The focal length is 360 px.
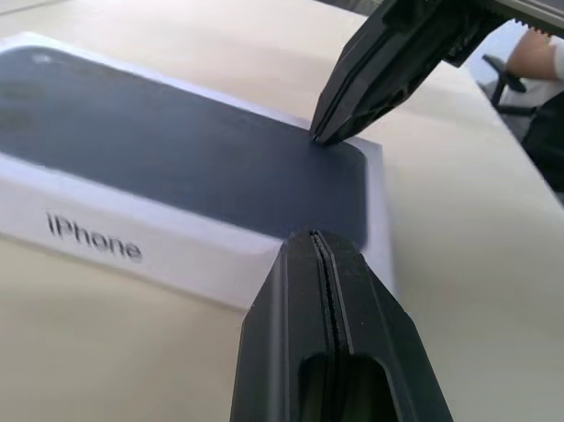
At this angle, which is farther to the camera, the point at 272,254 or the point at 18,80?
the point at 18,80

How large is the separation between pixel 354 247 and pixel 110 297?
0.071m

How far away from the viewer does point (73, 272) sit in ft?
0.350

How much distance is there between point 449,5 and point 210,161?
0.336 ft

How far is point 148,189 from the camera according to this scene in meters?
0.104

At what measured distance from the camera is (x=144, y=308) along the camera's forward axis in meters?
0.105

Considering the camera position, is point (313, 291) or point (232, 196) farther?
point (232, 196)

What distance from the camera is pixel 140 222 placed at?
0.096 metres

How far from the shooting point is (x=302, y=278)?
0.228 ft

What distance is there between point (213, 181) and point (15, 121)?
64 millimetres

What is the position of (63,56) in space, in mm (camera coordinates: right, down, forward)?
(-94, -67, 154)

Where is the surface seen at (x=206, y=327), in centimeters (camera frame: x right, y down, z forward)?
(-2.2, 3.4, 10.6)

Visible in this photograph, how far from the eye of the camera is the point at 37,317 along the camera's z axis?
0.314ft

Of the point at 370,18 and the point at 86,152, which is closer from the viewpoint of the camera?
the point at 86,152

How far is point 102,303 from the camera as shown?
10.3 centimetres

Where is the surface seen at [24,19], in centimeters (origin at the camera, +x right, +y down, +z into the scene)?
(-17.0, -12.7, 23.5)

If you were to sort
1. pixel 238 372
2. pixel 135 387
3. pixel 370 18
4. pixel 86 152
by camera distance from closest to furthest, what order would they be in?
pixel 238 372 → pixel 135 387 → pixel 86 152 → pixel 370 18

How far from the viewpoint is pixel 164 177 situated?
0.361ft

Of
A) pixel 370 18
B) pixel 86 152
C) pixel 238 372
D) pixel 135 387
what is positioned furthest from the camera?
pixel 370 18

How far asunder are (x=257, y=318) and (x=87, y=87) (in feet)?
0.404

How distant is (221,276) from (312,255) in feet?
0.109

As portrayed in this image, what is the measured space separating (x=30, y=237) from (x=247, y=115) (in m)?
0.094

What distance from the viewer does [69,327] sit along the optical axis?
0.096 m
